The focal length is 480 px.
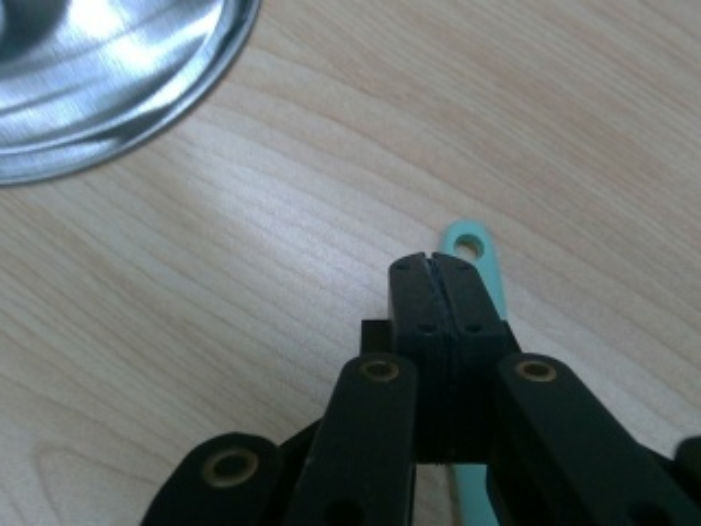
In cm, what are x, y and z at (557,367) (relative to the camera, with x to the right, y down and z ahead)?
(3.1, 1.6, 7.0)

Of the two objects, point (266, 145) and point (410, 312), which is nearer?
point (410, 312)

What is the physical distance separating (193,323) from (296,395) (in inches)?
1.33

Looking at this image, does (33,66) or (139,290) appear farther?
(33,66)

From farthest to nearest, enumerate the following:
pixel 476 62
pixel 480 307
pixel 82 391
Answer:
pixel 476 62 > pixel 82 391 > pixel 480 307

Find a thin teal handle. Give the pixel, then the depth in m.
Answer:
(472, 242), 0.136 m

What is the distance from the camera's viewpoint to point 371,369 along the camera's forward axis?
0.241ft

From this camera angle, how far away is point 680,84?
0.146 metres

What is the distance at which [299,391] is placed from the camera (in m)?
0.124

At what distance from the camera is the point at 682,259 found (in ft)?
0.429

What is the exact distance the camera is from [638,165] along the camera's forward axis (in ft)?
0.456

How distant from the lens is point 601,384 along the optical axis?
122 mm

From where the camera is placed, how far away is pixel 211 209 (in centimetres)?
13.9

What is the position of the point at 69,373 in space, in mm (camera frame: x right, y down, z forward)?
(-72, 28, 128)

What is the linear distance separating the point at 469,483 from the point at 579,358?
0.053 metres

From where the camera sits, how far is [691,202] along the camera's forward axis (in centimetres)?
13.5

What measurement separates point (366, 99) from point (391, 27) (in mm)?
29

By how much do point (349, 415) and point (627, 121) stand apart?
13.6cm
